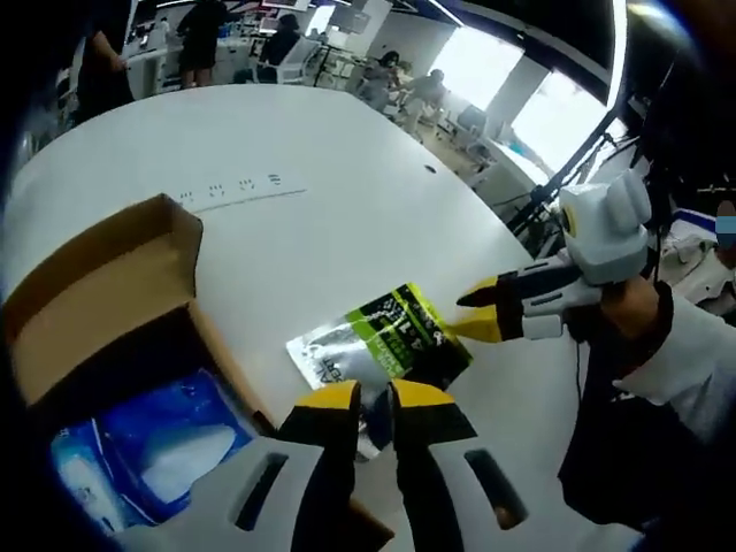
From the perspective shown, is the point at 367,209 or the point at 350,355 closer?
the point at 350,355

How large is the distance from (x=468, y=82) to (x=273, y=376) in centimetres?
527.8

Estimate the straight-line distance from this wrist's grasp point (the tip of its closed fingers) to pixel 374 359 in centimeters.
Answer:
8.9

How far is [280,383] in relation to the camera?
16.6 centimetres

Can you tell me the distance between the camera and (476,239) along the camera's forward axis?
1.394 feet

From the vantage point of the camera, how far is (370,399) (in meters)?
0.187

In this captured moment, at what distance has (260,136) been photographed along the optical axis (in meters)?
0.350

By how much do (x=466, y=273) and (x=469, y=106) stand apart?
410.1 cm

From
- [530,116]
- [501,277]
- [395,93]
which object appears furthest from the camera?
[530,116]

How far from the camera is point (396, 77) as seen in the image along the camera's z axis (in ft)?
8.217

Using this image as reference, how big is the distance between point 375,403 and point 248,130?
0.476m

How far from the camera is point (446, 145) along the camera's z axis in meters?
3.431

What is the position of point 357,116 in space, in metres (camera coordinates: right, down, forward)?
(-0.057, -0.451, 0.588)

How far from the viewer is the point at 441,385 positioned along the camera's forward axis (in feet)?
0.720

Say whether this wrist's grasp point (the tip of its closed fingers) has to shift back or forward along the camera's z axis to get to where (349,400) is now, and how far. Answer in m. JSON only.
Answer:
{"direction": "back", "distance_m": 0.034}

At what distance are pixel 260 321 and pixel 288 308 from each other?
0.028 metres

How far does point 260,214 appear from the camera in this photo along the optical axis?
0.253 m

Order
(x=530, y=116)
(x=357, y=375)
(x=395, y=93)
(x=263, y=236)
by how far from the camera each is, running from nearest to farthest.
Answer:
(x=357, y=375)
(x=263, y=236)
(x=395, y=93)
(x=530, y=116)

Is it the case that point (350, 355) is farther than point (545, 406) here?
No

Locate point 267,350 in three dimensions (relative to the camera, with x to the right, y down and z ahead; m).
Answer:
(-0.089, 0.061, 0.177)

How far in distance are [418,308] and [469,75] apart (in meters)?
5.213

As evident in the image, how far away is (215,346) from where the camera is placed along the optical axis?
0.088 metres

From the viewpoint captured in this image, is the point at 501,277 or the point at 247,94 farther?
the point at 247,94

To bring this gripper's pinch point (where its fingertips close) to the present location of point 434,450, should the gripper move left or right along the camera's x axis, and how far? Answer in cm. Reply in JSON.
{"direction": "right", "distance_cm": 2.1}

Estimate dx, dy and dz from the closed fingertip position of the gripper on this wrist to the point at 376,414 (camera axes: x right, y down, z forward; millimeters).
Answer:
(2, 67, 56)

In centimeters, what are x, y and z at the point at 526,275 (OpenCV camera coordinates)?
(13.9, 0.1, 19.6)

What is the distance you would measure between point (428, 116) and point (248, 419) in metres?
3.880
